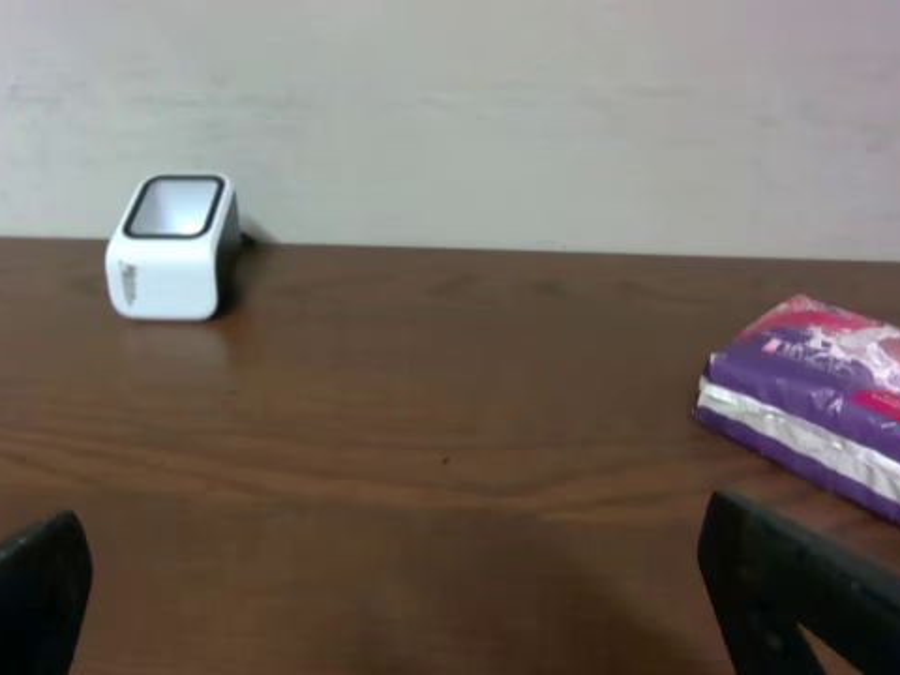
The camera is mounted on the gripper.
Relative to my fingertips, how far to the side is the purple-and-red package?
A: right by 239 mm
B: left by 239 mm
A: right by 239 mm
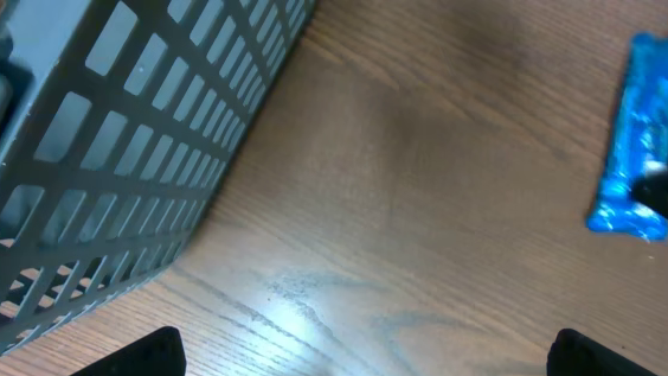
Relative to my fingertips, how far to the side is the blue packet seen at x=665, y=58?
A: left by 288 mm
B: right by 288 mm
B: right by 288 mm
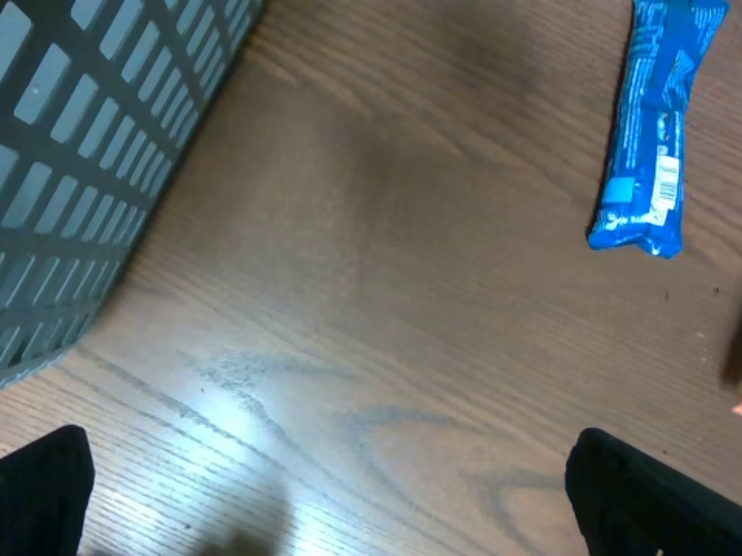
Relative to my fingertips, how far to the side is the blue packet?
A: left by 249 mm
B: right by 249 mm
B: right by 249 mm
